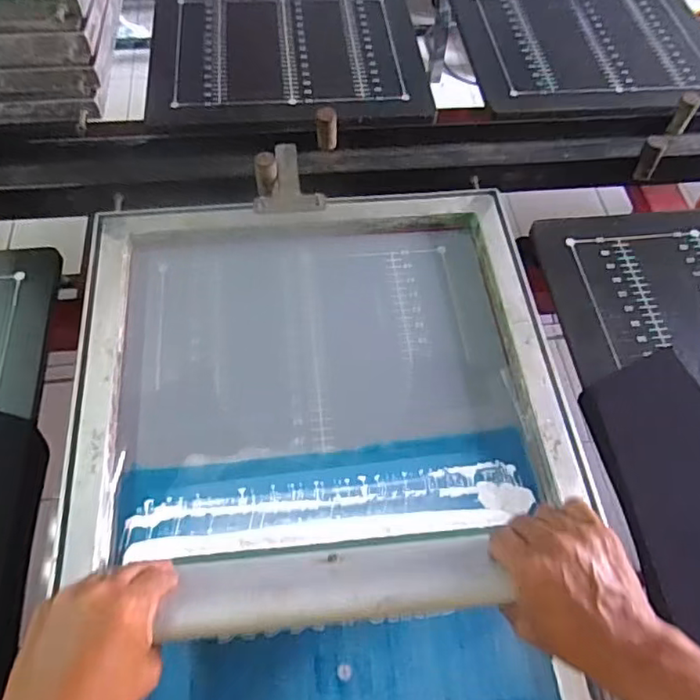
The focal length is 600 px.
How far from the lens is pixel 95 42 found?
0.647 metres

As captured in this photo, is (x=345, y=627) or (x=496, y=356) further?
(x=496, y=356)

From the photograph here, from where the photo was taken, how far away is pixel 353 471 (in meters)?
0.563

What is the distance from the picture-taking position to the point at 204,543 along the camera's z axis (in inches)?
20.69

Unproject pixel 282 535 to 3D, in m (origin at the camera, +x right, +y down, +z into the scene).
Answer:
(-0.059, 0.162, 0.530)

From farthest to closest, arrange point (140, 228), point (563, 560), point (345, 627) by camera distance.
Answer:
point (140, 228) → point (345, 627) → point (563, 560)

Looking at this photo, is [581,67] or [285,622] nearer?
[285,622]

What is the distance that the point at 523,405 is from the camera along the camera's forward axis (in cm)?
58.3

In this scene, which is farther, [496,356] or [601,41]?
[601,41]

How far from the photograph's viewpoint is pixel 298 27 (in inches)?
34.84

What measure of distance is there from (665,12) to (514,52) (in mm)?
283

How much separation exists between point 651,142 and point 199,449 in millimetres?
632

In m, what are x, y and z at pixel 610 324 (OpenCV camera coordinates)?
(0.286, -0.028, 0.655)

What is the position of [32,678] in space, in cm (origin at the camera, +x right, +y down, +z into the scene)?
(-18.7, 19.3, 35.9)

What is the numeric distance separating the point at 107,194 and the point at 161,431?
299 millimetres

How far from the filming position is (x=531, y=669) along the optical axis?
1.605ft

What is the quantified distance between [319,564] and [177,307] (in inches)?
12.67

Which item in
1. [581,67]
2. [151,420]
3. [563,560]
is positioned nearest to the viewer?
[563,560]

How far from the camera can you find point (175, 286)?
65.6cm

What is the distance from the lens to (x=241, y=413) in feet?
1.930

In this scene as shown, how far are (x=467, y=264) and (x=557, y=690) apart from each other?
426 mm

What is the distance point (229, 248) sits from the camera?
675mm

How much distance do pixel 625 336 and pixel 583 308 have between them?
2.08 inches
